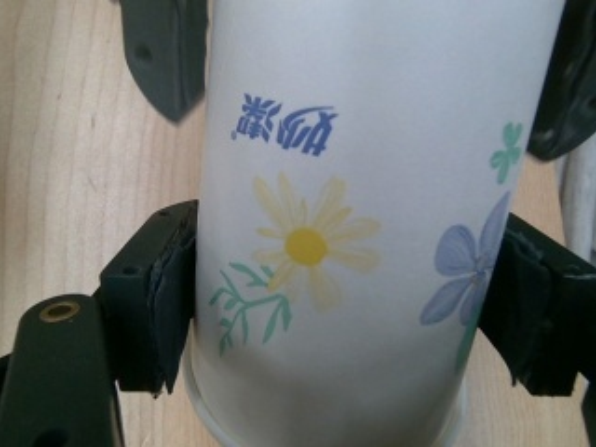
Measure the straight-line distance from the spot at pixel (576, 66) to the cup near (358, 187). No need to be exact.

5cm

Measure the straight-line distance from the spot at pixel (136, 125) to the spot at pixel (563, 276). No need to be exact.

16cm

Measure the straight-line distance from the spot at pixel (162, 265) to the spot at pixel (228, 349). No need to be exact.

2cm

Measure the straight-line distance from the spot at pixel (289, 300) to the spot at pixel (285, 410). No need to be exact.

2cm

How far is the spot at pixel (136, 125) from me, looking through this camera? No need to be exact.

16cm

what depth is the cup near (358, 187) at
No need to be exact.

5cm

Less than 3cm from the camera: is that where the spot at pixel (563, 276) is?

no

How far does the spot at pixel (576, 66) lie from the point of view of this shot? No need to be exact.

7cm

